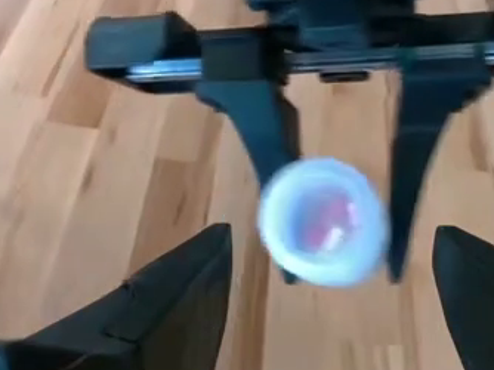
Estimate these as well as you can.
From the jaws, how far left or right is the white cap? 0.004 m left
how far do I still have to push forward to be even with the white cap 0.023 m
